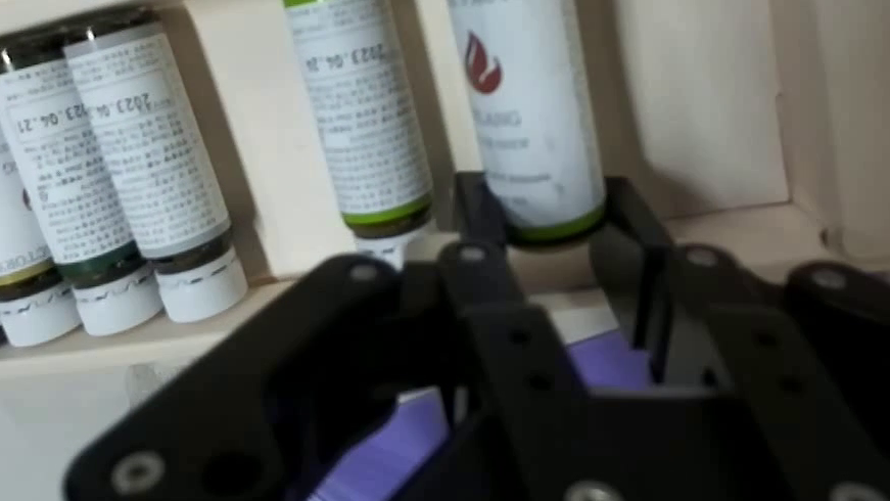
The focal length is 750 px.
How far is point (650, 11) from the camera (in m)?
0.175
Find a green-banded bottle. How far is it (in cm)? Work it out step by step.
Location: (526, 95)
Edge pixels: (459, 57), (579, 34)
Span in the image = sqrt((579 - 459)^2 + (57 - 34)^2) = 122 px
Physical span: about 2.4 cm
Depth = focal length * physical span / span in the image = 750 * 2.4 / 122 = 14.8 cm
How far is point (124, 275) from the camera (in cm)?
19.7
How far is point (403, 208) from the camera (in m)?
0.175
